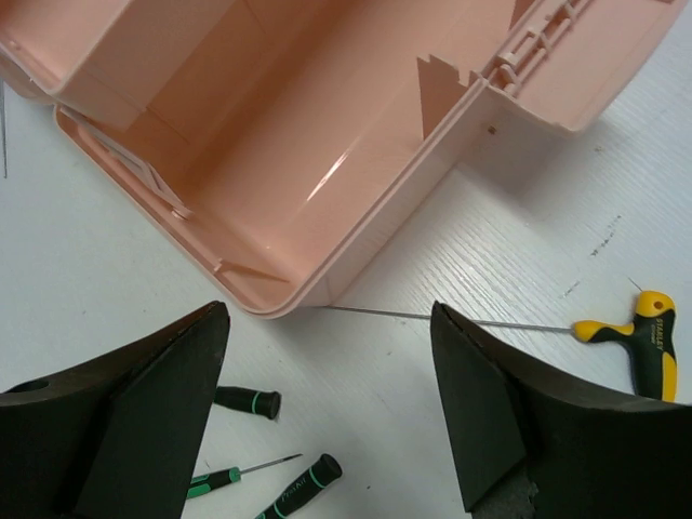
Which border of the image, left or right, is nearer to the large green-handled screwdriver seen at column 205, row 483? Left.
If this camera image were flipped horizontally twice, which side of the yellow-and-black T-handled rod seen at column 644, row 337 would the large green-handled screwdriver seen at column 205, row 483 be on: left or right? Left.
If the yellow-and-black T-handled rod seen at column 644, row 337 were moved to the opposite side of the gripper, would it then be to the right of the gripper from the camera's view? No.
